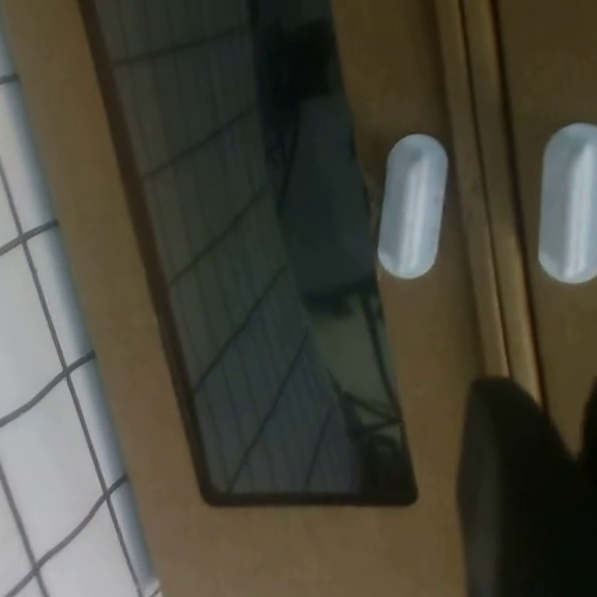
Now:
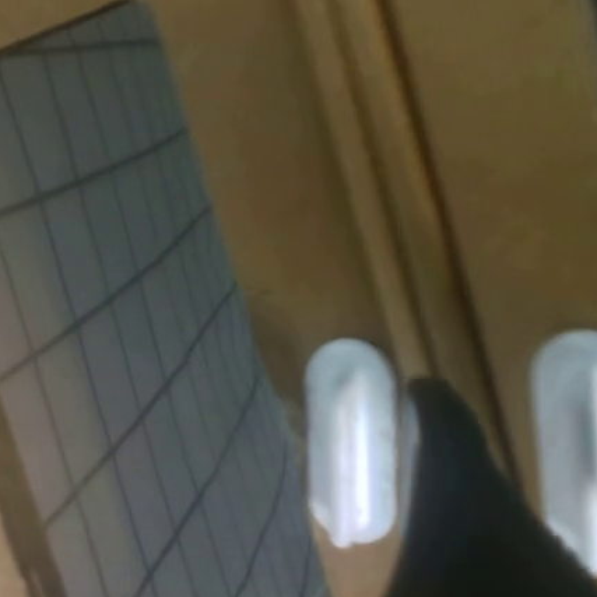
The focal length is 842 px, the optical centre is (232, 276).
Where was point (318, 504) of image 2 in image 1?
[381, 252]
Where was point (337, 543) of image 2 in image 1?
[396, 276]
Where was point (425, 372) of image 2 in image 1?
[472, 157]
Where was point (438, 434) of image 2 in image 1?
on the gripper
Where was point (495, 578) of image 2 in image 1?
on the gripper
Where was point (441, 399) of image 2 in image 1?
on the gripper
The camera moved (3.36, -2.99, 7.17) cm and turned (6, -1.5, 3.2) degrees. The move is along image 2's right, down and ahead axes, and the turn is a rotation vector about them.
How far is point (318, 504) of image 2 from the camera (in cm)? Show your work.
Match in image 1: (381, 252)
Lens distortion: small
Corrected for the turn = (381, 252) rotated by (-6, 1.5, -3.2) degrees = (405, 331)
Disparity in y = 331 - 504 = -173 px
Pixels from centre = 331 - 276 = 55 px
Depth = (focal length × move down - pixels from centre × move ahead) / disparity = (842 × (-2.99) - 55 × 7.17) / (-173) = (-2517.58 - 394.35) / (-173) = -2911.93 / (-173) = 16.8 cm
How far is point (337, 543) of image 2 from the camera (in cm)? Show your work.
Match in image 1: (396, 276)
Lens distortion: small
Corrected for the turn = (396, 276) rotated by (-6, 1.5, -3.2) degrees = (422, 355)
Disparity in y = 355 - 543 = -188 px
Pixels from centre = 355 - 276 = 79 px
Depth = (focal length × move down - pixels from centre × move ahead) / disparity = (842 × (-2.99) - 79 × 7.17) / (-188) = (-2517.58 - 566.43) / (-188) = -3084.01 / (-188) = 16.4 cm
